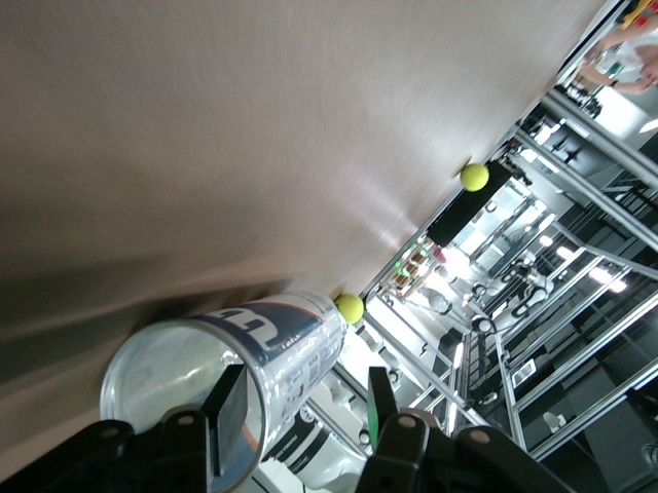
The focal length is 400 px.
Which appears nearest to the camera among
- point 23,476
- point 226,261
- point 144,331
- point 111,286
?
point 23,476

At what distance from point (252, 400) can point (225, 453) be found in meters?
0.051

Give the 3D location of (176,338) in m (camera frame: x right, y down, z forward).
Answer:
(-0.073, 0.041, 0.186)

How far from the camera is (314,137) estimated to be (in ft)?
0.548

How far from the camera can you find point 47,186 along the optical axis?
0.082 m

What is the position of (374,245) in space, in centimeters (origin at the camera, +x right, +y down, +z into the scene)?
(7.1, -0.8, 66.6)

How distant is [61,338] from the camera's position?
0.416 feet

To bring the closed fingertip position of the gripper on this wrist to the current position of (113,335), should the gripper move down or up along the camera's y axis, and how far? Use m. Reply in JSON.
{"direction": "up", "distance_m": 0.029}

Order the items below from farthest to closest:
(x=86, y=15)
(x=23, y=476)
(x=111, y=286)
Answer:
(x=111, y=286)
(x=23, y=476)
(x=86, y=15)

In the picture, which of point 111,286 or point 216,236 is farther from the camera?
point 216,236

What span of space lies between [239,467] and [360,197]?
0.707 ft

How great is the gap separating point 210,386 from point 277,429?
0.059 meters

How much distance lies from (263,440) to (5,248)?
0.111m

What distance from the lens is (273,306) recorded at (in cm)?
21.7

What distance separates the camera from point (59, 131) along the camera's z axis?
7.5 centimetres

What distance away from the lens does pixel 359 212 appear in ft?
1.175

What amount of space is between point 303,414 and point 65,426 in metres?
0.702

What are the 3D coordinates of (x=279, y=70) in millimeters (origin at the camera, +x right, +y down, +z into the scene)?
(-15, -53, 115)

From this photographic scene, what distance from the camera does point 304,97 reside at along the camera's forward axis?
138 millimetres

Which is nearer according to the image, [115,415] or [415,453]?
[415,453]

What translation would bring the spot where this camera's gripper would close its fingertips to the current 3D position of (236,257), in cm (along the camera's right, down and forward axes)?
(-3.7, -5.9, 3.5)

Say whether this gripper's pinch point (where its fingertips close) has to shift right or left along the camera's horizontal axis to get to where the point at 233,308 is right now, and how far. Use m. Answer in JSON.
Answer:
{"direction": "left", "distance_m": 0.037}

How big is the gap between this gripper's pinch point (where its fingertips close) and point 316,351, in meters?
0.055

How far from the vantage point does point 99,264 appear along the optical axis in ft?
0.376

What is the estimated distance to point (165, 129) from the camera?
0.317ft

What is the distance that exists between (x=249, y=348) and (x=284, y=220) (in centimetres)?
7.8

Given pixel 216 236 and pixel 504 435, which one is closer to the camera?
pixel 504 435
